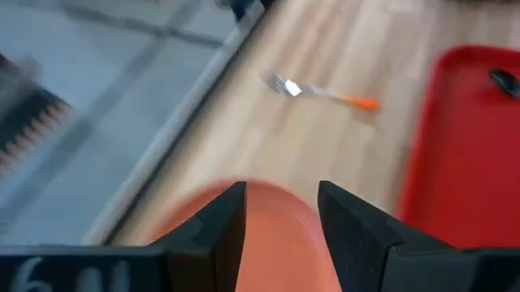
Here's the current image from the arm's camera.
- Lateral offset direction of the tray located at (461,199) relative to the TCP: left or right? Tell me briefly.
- Aligning the TCP with the tray located at (461,199) requires a shift to the right.
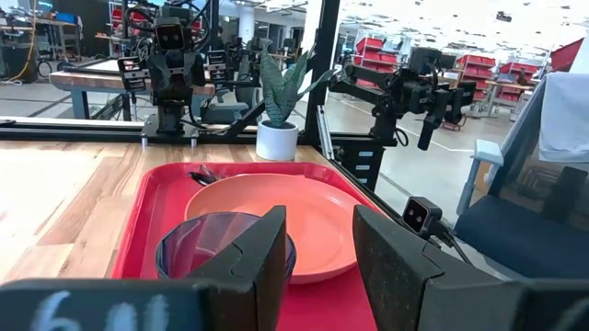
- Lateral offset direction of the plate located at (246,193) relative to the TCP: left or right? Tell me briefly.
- Aligning the TCP with the plate located at (246,193) requires a shift to the left.
